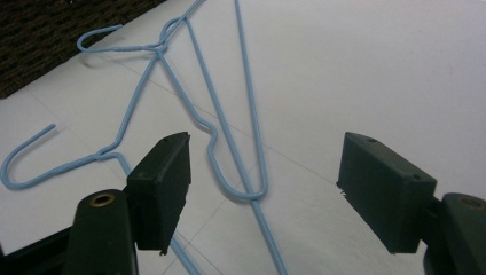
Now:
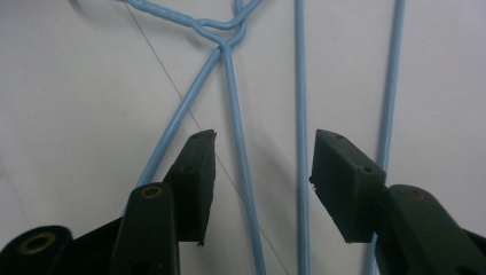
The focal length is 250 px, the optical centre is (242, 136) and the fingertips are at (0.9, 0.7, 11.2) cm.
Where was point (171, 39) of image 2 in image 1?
[134, 59]
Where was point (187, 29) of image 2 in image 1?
[140, 53]
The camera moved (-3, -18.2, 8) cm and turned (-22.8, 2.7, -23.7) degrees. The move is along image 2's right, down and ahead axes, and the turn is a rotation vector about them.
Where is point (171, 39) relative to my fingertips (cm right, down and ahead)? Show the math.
Same point in image 1: (134, 59)
Lens distortion: small
Corrected for the turn = (134, 59) rotated by (22.8, -2.7, 23.7) degrees = (164, -132)
Shift in y = -132 - 39 = -171 px
Pixels from centre = -132 - 136 = -268 px
Depth = (focal length * move down - pixels from centre * move ahead) / shift = (250 * (-18.2) - (-268) * 8) / (-171) = (-4550 - (-2144)) / (-171) = -2406 / (-171) = 14.1 cm
Right of the camera = (x - centre x) * depth / focal length = (171 - 242) * 14.1 / 250 = -4.0 cm
Down from the camera = (y - centre y) * depth / focal length = (39 - 136) * 14.1 / 250 = -5.5 cm
Offset = (right, down, depth) - fingertips = (-4.0, -5.5, 14.1) - (0.9, 0.7, 11.2) = (-4.9, -6.2, 2.9) cm
Would closing now pinch that exact spot? no
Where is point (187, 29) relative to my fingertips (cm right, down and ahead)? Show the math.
Same point in image 1: (140, 53)
Lens distortion: small
Corrected for the turn = (140, 53) rotated by (22.8, -2.7, 23.7) degrees = (174, -138)
Shift in y = -138 - 29 = -167 px
Pixels from centre = -138 - 136 = -274 px
Depth = (focal length * move down - pixels from centre * move ahead) / shift = (250 * (-18.2) - (-274) * 8) / (-167) = (-4550 - (-2192)) / (-167) = -2358 / (-167) = 14.1 cm
Right of the camera = (x - centre x) * depth / focal length = (187 - 242) * 14.1 / 250 = -3.1 cm
Down from the camera = (y - centre y) * depth / focal length = (29 - 136) * 14.1 / 250 = -6.0 cm
Offset = (right, down, depth) - fingertips = (-3.1, -6.0, 14.1) - (0.9, 0.7, 11.2) = (-4.0, -6.7, 2.9) cm
Would closing now pinch that exact spot? no
